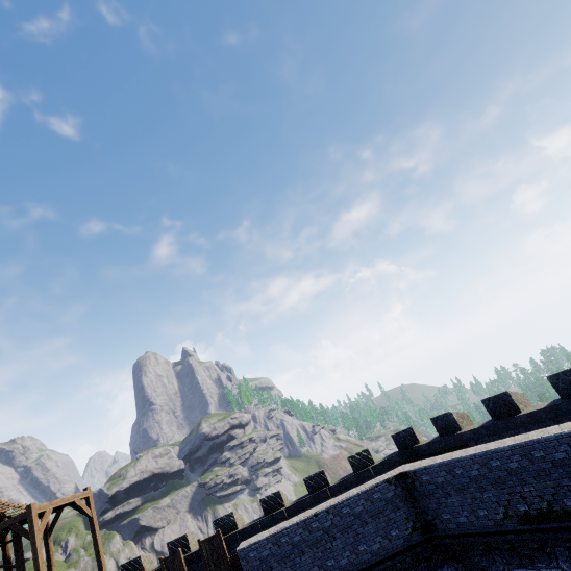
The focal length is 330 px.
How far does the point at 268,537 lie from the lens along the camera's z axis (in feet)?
47.0

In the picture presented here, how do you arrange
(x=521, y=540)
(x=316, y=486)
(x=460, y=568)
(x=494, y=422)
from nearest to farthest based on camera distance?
(x=521, y=540)
(x=460, y=568)
(x=494, y=422)
(x=316, y=486)

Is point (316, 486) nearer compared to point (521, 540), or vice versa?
point (521, 540)

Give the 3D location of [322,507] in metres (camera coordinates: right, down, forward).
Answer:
(1.67, 10.16, 14.49)

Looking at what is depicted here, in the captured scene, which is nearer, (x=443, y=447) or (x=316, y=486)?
(x=443, y=447)

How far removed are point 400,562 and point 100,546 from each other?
16.4 metres

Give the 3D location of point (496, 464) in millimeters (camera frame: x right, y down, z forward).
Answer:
(7507, 6454, 11570)

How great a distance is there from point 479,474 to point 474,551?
363cm

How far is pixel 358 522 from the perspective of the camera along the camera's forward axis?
13986mm

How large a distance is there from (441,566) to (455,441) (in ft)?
17.7

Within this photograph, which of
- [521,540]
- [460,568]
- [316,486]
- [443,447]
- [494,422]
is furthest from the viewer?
[316,486]

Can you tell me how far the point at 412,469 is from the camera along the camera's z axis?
46.0 feet

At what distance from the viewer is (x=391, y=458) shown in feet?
60.0

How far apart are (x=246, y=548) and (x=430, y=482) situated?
8629mm

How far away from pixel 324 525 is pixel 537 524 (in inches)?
313

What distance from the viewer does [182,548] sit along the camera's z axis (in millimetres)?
18265

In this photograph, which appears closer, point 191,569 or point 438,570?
point 438,570

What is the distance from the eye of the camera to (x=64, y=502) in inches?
682

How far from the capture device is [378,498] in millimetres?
14199

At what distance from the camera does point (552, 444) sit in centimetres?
1037

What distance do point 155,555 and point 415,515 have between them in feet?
297

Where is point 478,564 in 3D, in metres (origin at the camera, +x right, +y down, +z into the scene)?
(7.61, 11.07, 12.56)

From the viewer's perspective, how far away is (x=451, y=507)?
12785 mm
